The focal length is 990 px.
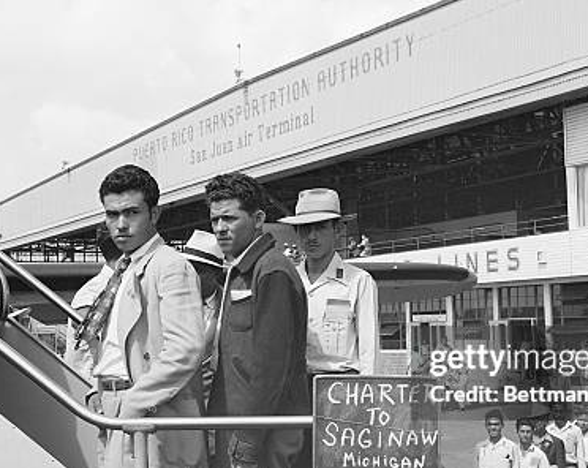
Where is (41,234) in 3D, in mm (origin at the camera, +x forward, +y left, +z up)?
(51078, 12949, -43)

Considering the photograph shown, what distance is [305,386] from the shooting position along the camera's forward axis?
3.59 m

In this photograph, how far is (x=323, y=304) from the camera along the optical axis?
13.5ft

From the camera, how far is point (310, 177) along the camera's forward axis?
34489mm

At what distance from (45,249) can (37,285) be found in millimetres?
54086

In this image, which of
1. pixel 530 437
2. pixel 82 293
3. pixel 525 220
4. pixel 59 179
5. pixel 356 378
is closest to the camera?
pixel 356 378

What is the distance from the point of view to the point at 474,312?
91.0 ft

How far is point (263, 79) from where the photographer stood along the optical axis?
3285cm

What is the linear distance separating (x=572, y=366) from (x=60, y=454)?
988 centimetres

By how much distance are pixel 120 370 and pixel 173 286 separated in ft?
1.18

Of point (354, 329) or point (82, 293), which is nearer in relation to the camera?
point (354, 329)

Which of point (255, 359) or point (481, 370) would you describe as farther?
point (481, 370)

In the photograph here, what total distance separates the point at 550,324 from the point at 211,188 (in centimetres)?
2196

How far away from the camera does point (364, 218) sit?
3666cm

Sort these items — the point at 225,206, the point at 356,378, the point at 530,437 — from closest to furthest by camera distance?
1. the point at 356,378
2. the point at 225,206
3. the point at 530,437

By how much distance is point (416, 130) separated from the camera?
26.4m

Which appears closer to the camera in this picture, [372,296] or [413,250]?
[372,296]

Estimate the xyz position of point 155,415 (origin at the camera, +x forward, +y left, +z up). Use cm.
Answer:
(321, 45, -59)

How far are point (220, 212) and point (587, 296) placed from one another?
22160mm

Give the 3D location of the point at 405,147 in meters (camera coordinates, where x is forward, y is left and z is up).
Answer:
(30.31, -3.44, 2.66)

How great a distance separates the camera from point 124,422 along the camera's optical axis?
9.74ft

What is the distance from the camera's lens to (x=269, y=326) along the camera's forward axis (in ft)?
10.8

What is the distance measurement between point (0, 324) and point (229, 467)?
5.85 ft
